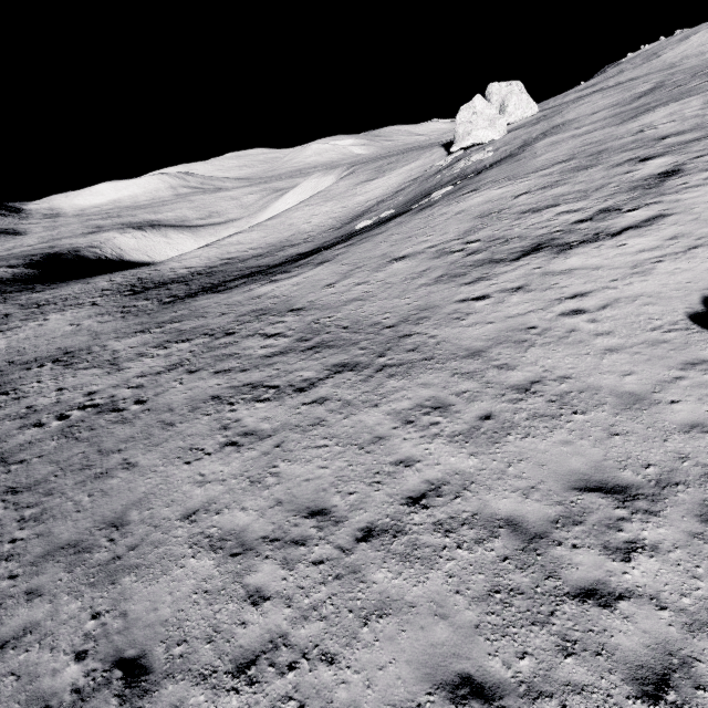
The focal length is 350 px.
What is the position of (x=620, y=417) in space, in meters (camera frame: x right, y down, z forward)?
(5.77, 1.38, 7.68)

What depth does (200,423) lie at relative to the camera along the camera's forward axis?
41.3ft

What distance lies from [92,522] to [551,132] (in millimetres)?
46312

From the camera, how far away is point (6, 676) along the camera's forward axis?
6.79 metres

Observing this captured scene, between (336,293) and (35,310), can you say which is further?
(35,310)

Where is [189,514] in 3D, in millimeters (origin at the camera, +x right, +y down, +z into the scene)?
(-4213, 4128, 9078)

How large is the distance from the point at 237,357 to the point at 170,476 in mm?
6908

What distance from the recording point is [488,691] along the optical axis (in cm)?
482

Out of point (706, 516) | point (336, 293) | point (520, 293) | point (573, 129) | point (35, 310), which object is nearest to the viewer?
point (706, 516)

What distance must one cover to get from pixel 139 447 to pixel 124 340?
1573cm

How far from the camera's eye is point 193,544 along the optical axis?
27.1ft

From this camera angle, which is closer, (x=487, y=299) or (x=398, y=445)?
(x=398, y=445)

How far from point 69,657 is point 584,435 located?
11217 mm

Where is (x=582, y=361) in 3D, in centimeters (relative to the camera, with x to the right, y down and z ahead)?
(603, 19, 934)

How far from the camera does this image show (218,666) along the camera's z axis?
601 cm

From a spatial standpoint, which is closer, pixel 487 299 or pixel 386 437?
pixel 386 437

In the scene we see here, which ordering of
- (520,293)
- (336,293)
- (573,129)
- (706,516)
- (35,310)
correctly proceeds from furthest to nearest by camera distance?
(35,310), (573,129), (336,293), (520,293), (706,516)

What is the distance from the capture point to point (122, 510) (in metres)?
9.90

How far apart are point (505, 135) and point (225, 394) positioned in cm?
5097

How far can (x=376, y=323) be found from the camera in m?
14.9

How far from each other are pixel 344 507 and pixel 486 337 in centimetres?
700

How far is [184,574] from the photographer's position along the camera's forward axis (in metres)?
7.68

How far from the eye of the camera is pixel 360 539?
7.20 m
